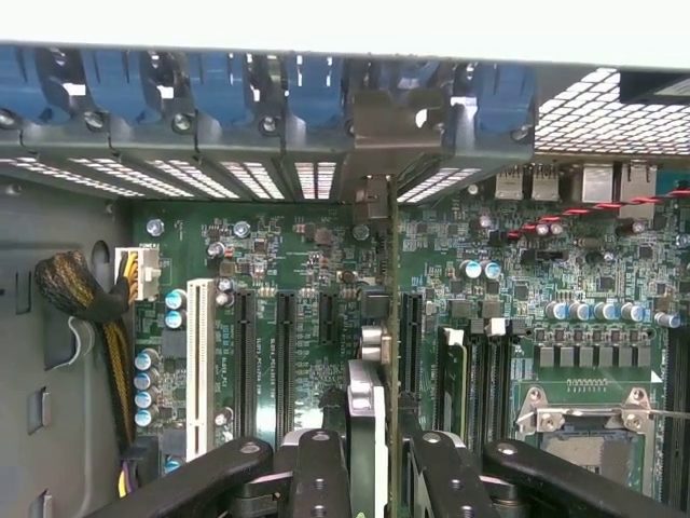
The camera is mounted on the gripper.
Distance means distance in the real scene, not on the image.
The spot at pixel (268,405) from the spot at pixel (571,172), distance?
18.5 centimetres.

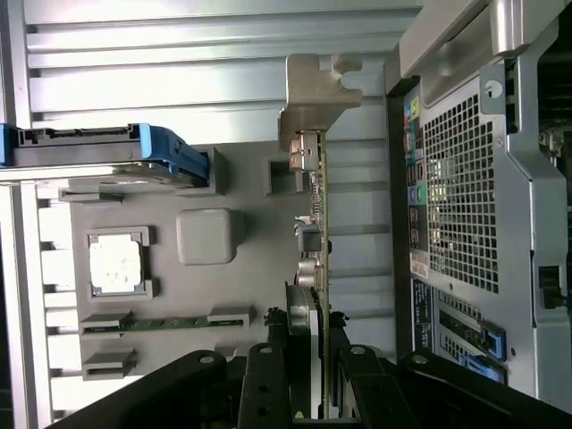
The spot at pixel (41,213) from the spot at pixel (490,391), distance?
37.4 centimetres.

